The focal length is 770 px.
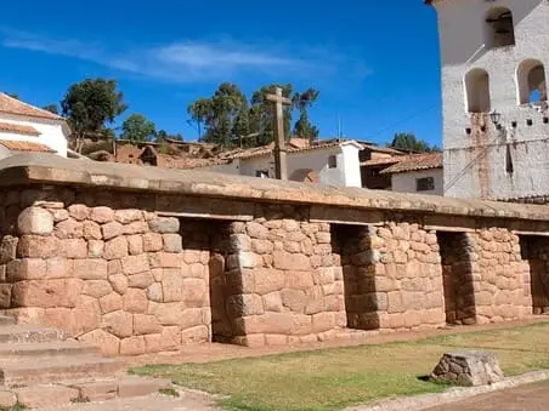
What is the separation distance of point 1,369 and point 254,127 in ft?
168

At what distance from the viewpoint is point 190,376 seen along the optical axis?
20.7 feet

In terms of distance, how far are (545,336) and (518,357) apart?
89.7 inches

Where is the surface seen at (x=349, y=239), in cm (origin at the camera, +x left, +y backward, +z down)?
(-107, -1098, 49)

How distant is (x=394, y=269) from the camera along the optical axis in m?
11.0

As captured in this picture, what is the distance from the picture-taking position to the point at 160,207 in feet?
27.2

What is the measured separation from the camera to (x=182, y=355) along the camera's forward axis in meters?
7.87

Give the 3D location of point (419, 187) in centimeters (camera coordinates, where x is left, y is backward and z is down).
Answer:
(-683, -3624, -86)

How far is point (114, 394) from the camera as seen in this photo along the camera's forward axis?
17.9ft

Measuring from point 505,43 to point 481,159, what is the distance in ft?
14.2

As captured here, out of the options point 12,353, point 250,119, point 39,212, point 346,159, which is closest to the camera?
point 12,353

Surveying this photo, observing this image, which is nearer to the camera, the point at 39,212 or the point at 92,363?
the point at 92,363

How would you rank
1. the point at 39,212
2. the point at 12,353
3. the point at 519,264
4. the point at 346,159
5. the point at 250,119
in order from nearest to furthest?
the point at 12,353, the point at 39,212, the point at 519,264, the point at 346,159, the point at 250,119

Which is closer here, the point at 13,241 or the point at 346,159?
the point at 13,241

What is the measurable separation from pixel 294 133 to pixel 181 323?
172 feet

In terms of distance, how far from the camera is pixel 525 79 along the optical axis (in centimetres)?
2755

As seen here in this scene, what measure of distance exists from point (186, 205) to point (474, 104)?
21746 mm

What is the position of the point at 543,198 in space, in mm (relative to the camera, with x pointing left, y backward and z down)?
(-9099, -26123, -249)

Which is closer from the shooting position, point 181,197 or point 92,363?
point 92,363

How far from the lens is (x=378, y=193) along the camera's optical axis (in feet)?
36.4

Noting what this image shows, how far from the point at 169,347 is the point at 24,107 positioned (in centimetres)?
2463

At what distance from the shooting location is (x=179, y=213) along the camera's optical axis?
8473 millimetres

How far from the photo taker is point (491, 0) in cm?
2746
